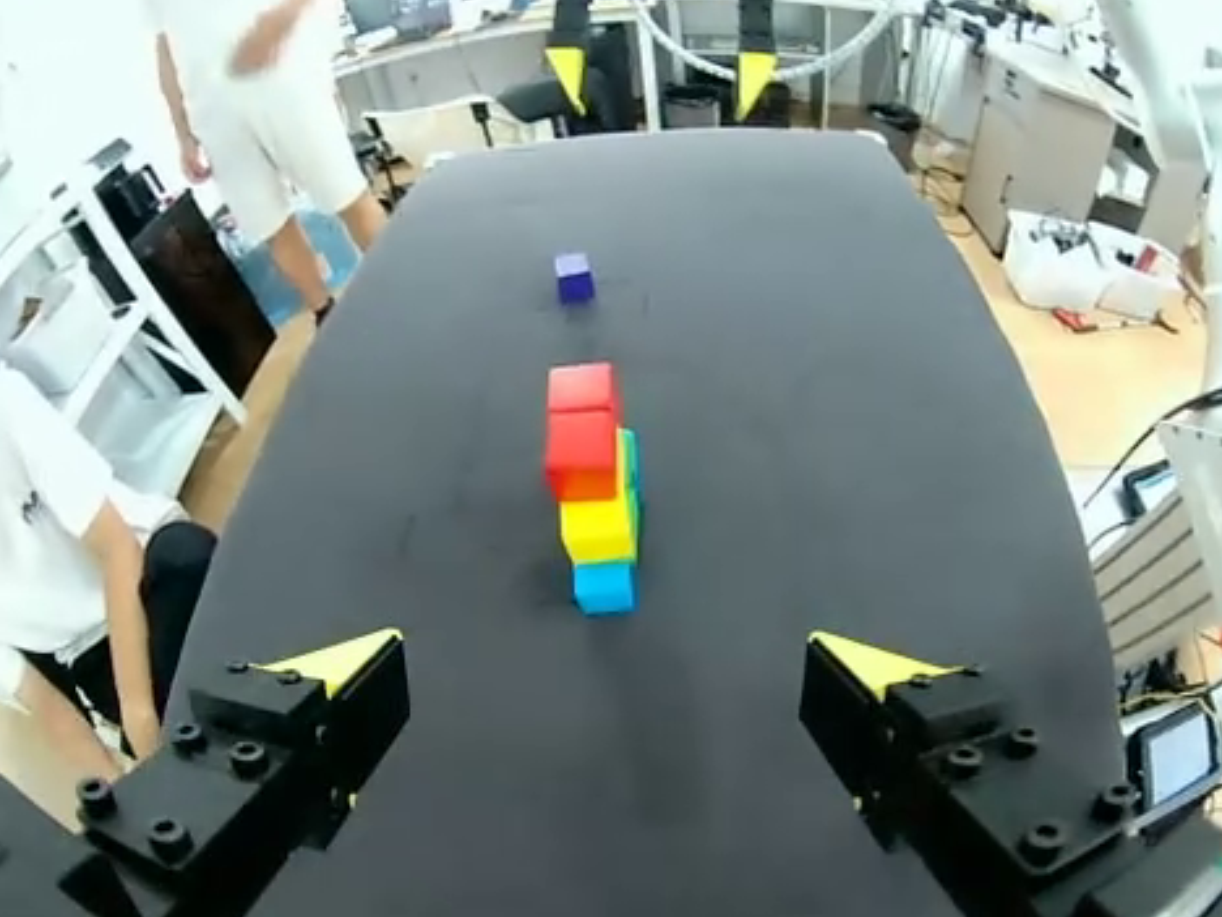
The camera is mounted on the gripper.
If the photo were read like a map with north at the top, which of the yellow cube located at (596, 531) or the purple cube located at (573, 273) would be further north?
the purple cube
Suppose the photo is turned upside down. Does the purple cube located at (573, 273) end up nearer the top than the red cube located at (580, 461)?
no
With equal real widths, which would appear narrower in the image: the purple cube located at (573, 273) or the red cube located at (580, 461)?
the purple cube
